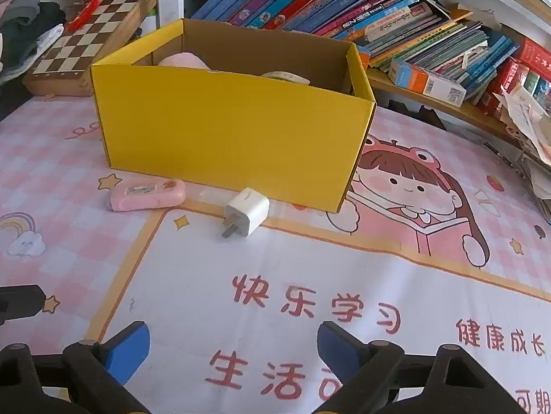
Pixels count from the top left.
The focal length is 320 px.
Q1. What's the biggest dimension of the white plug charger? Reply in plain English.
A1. Looks like 48 mm.

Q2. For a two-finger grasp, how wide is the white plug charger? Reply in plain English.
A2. Somewhere near 31 mm.

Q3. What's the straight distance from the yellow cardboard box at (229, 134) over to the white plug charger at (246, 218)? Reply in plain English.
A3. 72 mm or so.

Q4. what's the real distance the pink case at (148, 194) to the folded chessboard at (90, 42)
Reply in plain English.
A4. Approximately 368 mm.

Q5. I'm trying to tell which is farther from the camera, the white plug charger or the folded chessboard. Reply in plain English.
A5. The folded chessboard lies farther out.

